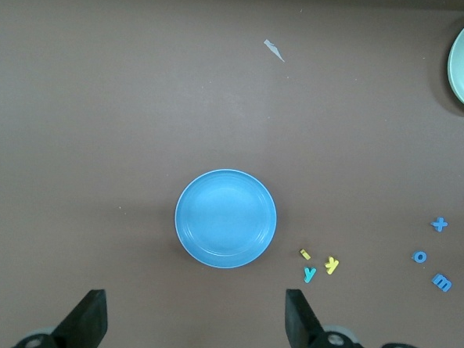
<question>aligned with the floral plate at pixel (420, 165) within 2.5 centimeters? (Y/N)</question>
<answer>No floral plate visible.</answer>
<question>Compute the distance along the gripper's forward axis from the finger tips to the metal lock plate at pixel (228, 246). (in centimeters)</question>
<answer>Not found.</answer>
